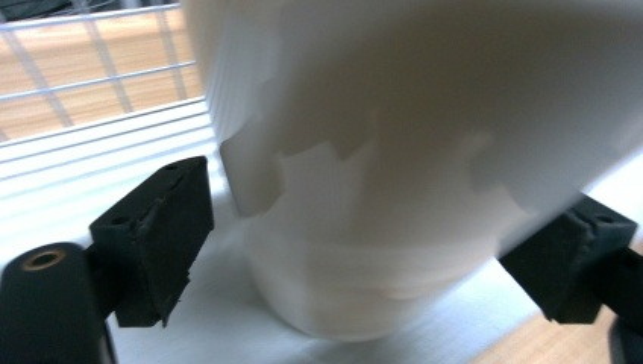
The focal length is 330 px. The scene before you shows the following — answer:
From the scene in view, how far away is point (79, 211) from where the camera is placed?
0.126m

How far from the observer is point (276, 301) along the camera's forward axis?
4.27 inches

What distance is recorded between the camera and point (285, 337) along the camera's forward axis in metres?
0.108

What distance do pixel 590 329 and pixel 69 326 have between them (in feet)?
0.548

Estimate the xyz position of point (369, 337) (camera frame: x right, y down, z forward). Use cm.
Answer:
(1.6, 5.2, 10.9)

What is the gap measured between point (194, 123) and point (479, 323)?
0.485 feet

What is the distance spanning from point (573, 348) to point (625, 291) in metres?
0.076

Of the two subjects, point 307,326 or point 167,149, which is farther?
point 167,149

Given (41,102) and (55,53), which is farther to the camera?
(55,53)

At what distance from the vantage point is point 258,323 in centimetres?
10.9

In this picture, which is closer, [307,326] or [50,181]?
[307,326]

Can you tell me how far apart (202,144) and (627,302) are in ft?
0.495

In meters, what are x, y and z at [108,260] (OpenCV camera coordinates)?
(-0.043, 0.016, 0.066)

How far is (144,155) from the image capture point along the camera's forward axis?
145 mm

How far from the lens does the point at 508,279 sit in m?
0.127

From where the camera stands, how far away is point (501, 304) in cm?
11.9

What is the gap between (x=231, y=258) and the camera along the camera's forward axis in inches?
4.85

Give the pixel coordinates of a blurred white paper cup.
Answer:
(395, 175)
